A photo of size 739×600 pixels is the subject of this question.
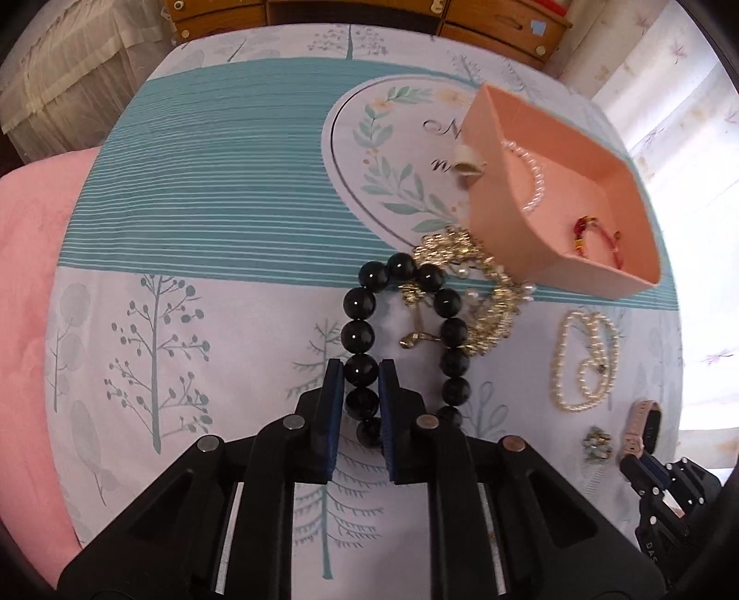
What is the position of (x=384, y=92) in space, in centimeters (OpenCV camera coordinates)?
(1.8, -16.6, 19.6)

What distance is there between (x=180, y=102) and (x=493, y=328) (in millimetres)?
314

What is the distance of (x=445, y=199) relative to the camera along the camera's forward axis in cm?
17.1

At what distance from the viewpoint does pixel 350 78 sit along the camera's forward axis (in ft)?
0.653

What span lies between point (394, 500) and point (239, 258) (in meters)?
0.159

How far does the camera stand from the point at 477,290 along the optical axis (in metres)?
0.157

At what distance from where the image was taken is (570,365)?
151 millimetres

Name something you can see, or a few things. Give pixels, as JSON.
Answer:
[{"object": "red cord bracelet", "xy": [596, 240]}, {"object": "gold chain", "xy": [485, 295]}, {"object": "black bead bracelet", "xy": [358, 334]}]

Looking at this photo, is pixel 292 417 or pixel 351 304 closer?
pixel 292 417

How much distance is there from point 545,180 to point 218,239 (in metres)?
0.246

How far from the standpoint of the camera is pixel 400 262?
142mm

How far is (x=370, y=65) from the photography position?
0.208 metres

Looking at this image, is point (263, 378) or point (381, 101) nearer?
point (263, 378)

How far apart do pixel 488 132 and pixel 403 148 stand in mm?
62

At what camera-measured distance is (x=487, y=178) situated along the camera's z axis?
0.146 m

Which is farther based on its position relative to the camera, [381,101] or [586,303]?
[381,101]

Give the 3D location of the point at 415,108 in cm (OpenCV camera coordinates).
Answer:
(4.3, -14.8, 19.4)

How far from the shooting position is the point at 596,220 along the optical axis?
7.01 inches
